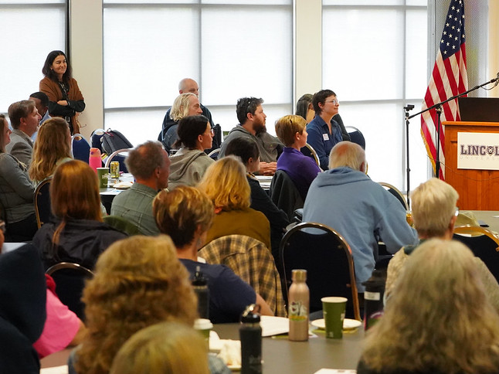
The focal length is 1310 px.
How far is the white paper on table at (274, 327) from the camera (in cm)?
456.0
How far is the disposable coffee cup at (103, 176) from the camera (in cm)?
1023.3
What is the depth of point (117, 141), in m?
13.673
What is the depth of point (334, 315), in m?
4.387
